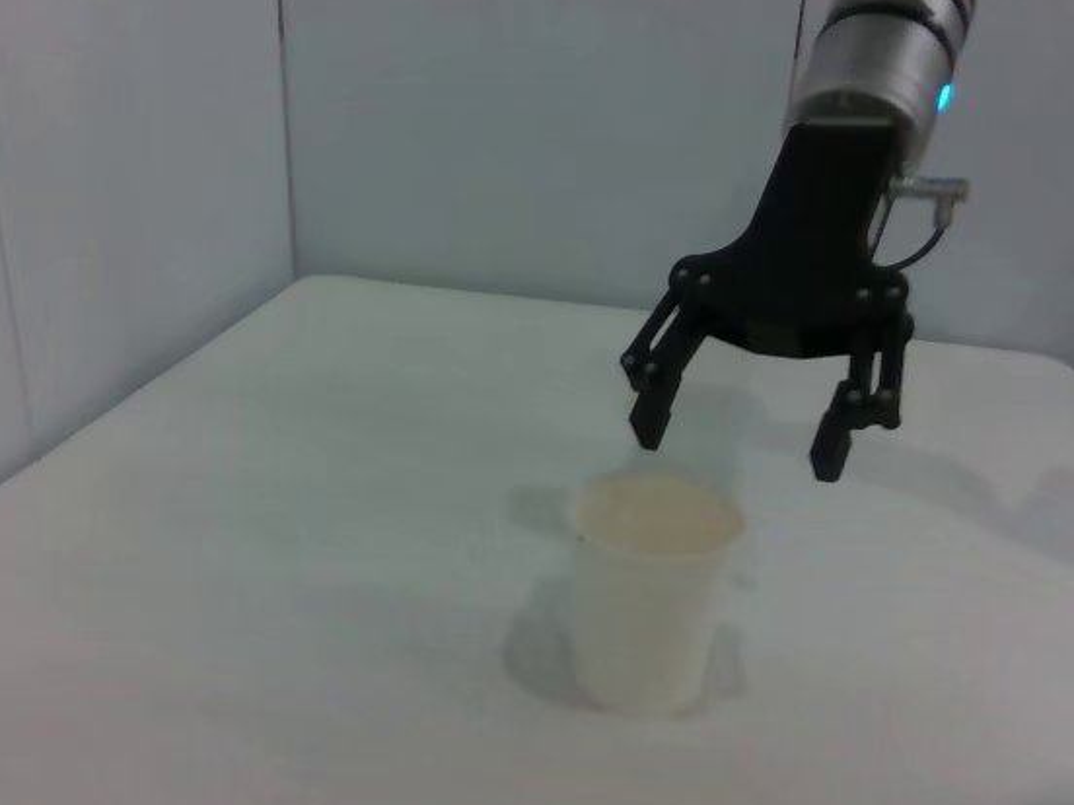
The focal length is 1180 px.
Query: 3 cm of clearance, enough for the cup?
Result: no
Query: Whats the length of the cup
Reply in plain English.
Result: Around 9.8 cm, longest side.
